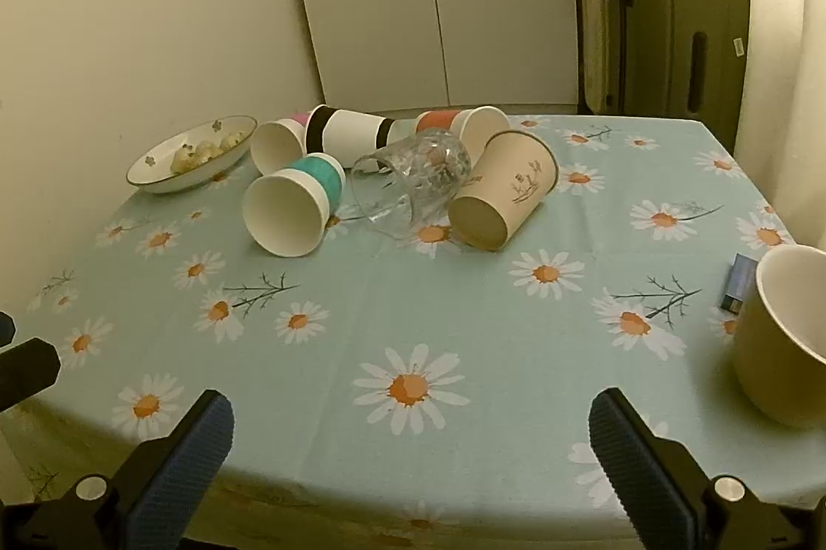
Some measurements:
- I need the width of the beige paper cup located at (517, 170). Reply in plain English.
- Maybe 5.3 cm.
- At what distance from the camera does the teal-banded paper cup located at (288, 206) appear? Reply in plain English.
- It's roughly 35.5 cm from the lens.
